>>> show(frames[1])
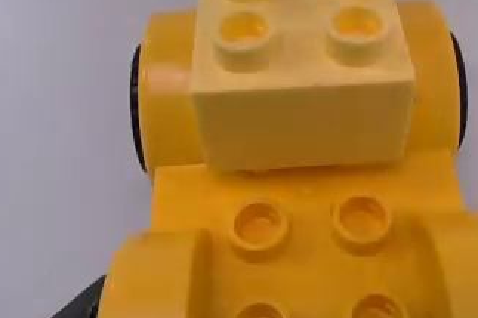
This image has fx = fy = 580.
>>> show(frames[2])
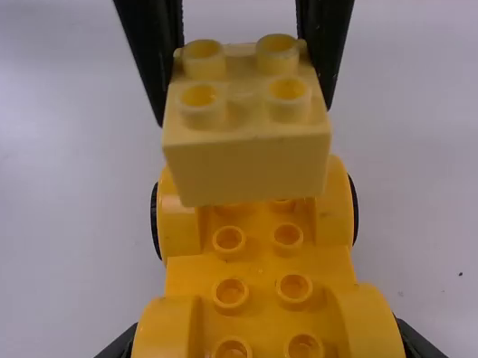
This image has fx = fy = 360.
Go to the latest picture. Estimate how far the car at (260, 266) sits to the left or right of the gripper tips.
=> 0.003 m left.
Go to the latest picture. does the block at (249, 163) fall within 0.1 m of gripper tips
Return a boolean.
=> true
